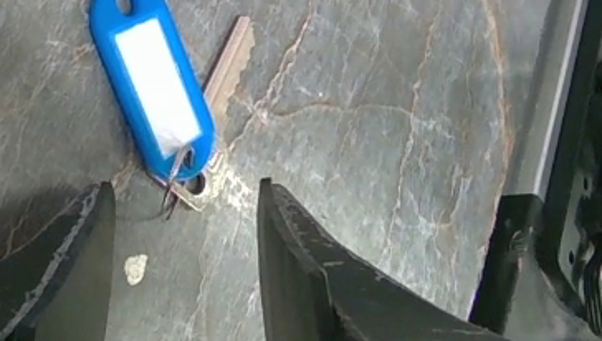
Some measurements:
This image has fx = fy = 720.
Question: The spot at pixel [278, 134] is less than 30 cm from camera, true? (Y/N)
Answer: Y

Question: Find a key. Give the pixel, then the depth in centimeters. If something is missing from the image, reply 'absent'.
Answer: [151, 81], 15.6 cm

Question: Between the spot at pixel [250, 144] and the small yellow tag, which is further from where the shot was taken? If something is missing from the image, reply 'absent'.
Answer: absent

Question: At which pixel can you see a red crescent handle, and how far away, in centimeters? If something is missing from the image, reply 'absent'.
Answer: absent

